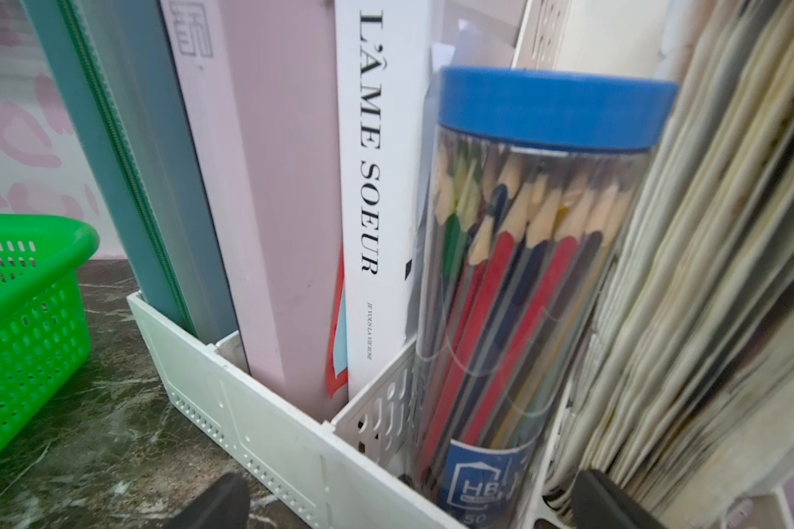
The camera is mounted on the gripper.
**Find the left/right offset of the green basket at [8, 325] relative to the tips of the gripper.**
left: 0.232 m

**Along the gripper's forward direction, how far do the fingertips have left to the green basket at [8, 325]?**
approximately 0.103 m

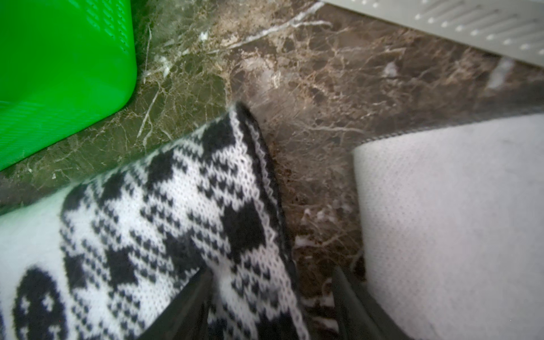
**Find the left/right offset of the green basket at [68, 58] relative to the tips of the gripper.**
left: 0.130 m

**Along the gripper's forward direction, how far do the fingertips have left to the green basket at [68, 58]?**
approximately 0.076 m

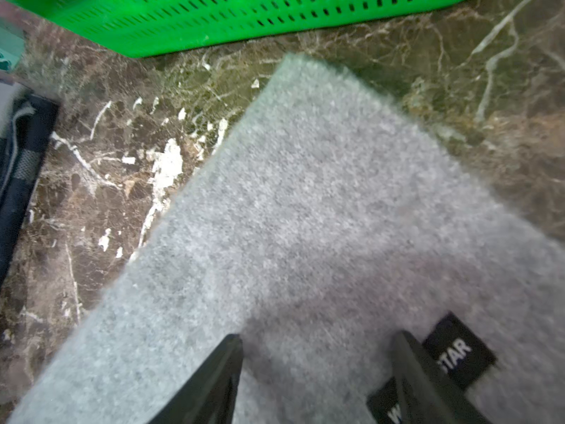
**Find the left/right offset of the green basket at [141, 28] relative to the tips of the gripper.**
left: 0.123 m

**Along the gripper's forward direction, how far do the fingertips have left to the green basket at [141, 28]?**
approximately 0.139 m

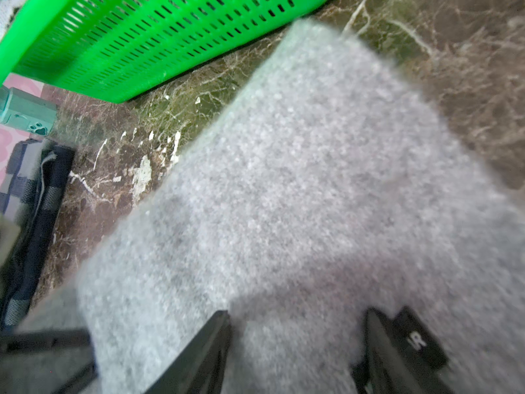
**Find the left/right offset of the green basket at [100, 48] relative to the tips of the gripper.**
left: 0.151 m

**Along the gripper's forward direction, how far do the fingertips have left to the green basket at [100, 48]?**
approximately 0.137 m

